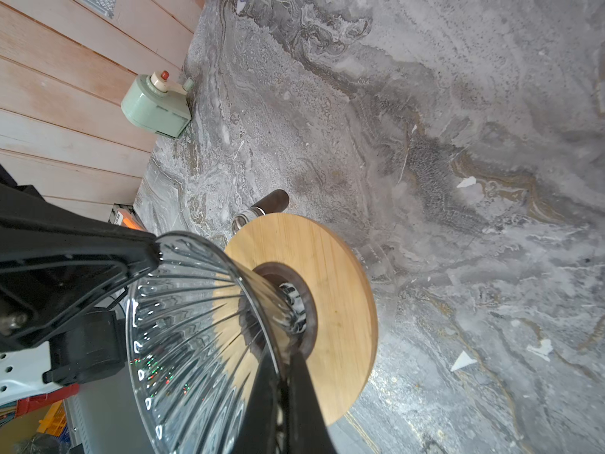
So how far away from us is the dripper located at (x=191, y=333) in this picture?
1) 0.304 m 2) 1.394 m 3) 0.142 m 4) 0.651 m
3
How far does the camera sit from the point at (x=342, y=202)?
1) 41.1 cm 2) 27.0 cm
2
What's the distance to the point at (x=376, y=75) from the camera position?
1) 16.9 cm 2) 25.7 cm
2
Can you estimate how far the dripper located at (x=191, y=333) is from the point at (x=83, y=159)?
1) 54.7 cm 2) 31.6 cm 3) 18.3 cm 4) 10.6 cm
1
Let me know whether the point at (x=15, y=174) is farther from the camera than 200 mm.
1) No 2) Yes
2
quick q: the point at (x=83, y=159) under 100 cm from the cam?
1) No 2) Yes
2
